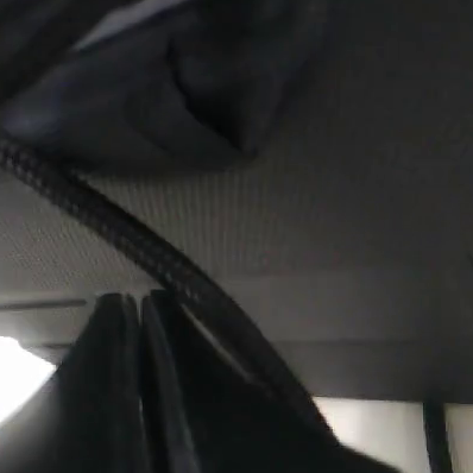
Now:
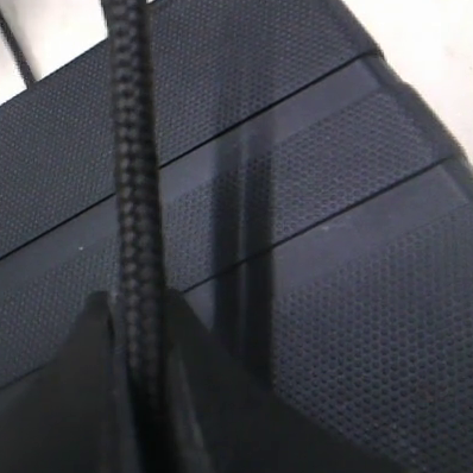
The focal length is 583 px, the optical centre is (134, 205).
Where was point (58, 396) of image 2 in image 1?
on the gripper
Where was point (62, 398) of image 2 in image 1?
on the gripper
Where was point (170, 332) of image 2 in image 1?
on the gripper
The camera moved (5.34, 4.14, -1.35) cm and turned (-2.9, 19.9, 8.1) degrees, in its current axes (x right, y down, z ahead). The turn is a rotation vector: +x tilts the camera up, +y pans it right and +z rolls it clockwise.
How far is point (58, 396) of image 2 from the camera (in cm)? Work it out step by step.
Same point in image 1: it moves with the camera, so can't triangulate
Estimated depth ≈ 7.7 cm
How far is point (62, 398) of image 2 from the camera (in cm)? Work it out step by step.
Same point in image 1: it moves with the camera, so can't triangulate
Estimated depth ≈ 7.7 cm
